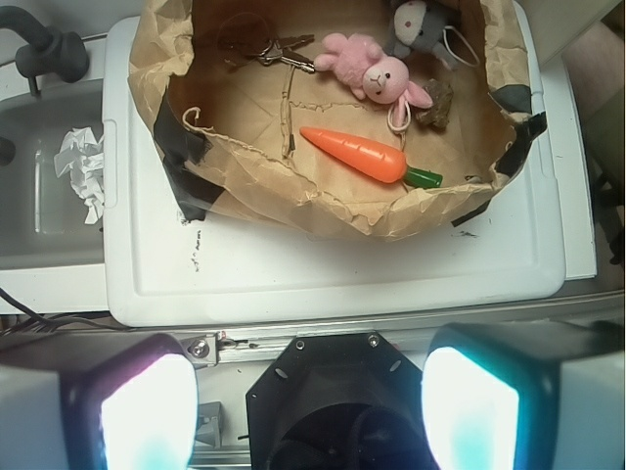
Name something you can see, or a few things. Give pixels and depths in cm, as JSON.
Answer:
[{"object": "keys", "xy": [272, 51], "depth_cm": 29.1}, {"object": "white lid", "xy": [322, 263], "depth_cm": 28.4}]

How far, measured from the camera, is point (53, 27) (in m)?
0.279

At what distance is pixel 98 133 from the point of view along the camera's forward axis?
31.1 cm

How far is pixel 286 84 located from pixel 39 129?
0.262 meters

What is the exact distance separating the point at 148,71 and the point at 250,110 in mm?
122

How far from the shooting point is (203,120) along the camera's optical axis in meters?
0.294

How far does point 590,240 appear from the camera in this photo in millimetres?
277

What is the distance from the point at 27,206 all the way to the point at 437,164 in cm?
40.3

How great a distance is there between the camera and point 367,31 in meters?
0.292

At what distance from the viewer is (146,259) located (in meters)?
0.291

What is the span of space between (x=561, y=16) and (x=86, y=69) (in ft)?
1.472

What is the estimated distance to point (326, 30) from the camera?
29.4 centimetres

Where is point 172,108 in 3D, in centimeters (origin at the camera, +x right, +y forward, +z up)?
(-6.6, 16.8, 7.0)

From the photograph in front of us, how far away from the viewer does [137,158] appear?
0.977 ft

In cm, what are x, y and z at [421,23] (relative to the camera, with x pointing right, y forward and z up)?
(9.7, 24.1, 17.0)
